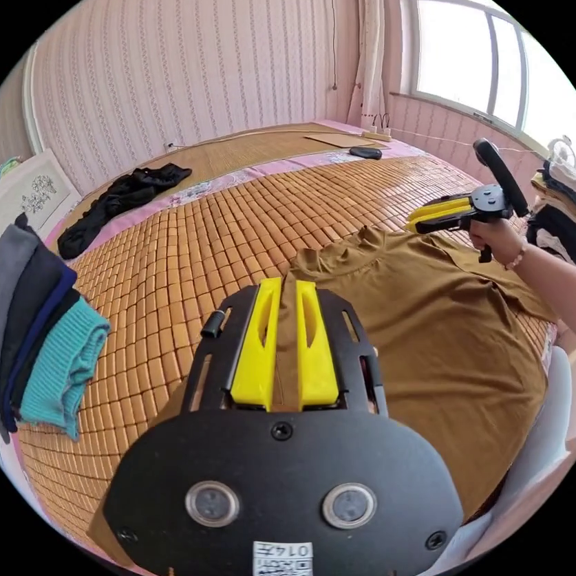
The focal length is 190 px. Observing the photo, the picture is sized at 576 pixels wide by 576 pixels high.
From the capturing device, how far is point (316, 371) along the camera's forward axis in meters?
0.07

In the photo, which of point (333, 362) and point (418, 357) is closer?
point (333, 362)

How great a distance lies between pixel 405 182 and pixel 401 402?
696 millimetres

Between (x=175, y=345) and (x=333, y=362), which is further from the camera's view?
(x=175, y=345)

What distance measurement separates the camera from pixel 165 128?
95.6 centimetres

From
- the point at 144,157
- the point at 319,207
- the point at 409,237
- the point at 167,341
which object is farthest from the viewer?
the point at 144,157

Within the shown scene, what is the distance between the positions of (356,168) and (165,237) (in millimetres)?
684

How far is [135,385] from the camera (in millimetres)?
218

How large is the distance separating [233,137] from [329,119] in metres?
1.04

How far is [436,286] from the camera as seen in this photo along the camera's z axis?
0.29 meters

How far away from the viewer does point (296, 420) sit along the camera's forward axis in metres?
0.05

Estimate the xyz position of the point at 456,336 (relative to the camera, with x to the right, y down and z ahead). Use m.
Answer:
(0.267, 0.081, 0.232)

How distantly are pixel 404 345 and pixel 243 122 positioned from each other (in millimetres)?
1794

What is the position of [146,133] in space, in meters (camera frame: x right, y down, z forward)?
(-1.056, -1.125, 0.910)

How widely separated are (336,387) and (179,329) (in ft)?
0.93

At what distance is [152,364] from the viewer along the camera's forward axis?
0.782 feet

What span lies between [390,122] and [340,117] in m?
0.50

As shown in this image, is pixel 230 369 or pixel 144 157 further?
pixel 144 157

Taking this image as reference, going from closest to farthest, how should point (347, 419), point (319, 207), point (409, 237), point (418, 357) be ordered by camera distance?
point (347, 419) < point (418, 357) < point (409, 237) < point (319, 207)

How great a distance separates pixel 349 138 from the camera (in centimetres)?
92.1

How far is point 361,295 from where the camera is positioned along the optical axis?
29.3cm

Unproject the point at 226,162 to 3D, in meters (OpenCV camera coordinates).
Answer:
(-0.279, -0.565, 0.737)

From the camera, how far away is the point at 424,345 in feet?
0.77
